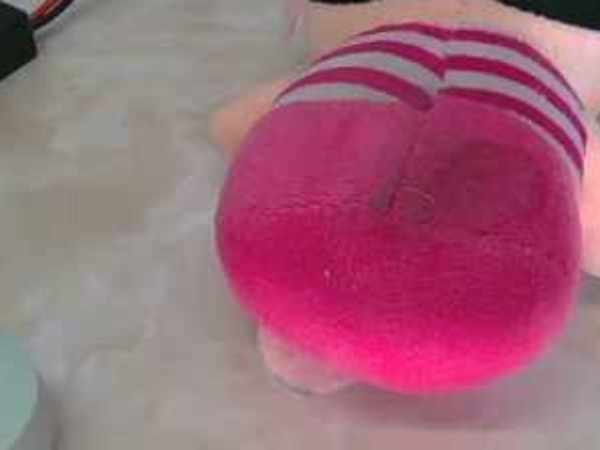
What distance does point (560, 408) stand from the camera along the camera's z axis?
0.662ft

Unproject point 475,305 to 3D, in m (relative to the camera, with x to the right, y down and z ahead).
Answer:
(0.036, 0.016, 0.164)

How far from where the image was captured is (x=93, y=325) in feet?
0.718

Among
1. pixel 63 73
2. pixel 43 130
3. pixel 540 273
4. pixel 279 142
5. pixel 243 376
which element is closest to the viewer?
pixel 540 273

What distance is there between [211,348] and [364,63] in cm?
8.5

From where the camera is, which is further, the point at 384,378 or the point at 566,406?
the point at 566,406

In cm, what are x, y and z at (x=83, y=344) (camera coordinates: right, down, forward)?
(-5.8, 3.2, 21.5)

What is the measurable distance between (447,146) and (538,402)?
0.245ft

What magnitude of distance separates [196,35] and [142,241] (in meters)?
0.110

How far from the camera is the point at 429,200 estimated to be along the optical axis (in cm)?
16.4

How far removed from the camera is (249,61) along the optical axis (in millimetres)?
302

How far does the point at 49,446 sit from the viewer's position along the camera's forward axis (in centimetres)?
18.3

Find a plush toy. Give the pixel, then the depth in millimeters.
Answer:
(455, 194), 165 millimeters

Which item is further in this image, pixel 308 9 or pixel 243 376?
pixel 308 9

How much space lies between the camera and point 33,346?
0.214 m

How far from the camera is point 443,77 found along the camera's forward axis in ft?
0.595

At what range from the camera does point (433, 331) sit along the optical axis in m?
0.167

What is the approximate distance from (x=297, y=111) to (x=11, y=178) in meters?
0.119
